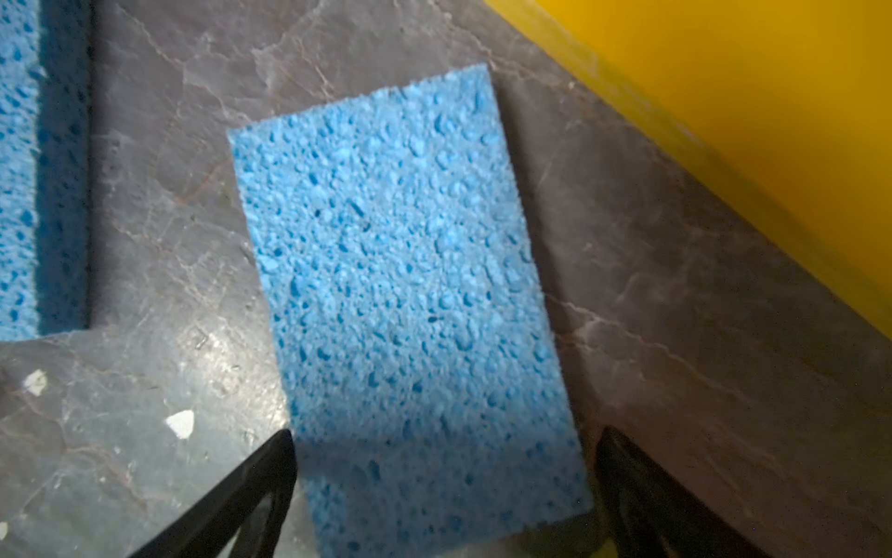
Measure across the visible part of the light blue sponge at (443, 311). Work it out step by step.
Real size ≈ 7.4 cm
Edges: (277, 352), (540, 288)
Size in pixels = √((540 − 277)² + (352 − 288)²) = 271 px
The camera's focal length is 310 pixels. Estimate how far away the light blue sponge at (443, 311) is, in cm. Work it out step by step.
Distance from the camera = focal length × real size / size in pixels = 310 × 7.4 / 271 = 8.5 cm
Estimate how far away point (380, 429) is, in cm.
8.6
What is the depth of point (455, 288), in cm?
8.7
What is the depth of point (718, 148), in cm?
9.4
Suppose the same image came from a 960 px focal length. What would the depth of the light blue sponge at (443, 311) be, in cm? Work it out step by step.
Distance from the camera = focal length × real size / size in pixels = 960 × 7.4 / 271 = 26.2 cm
